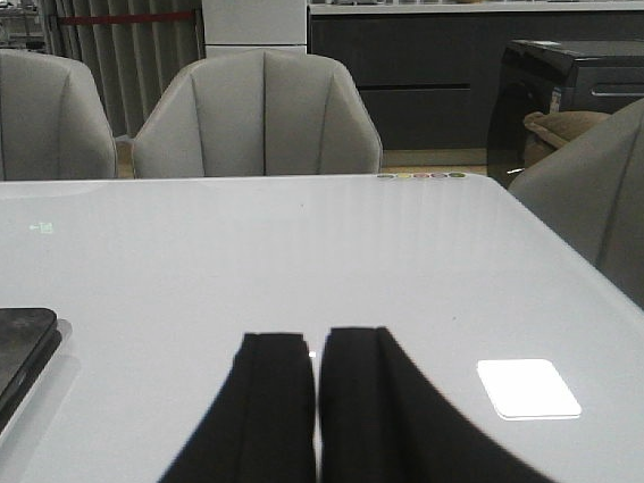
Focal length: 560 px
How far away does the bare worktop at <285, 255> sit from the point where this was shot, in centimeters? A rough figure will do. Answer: Approx. 62 centimeters
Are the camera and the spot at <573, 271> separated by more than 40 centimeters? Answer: Yes
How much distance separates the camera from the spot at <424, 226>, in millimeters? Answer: Approx. 690 millimeters
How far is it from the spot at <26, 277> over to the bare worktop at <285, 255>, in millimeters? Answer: Approx. 268 millimeters
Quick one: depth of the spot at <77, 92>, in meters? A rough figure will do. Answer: Approx. 1.06 meters
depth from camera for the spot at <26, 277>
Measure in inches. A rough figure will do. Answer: Approx. 22 inches
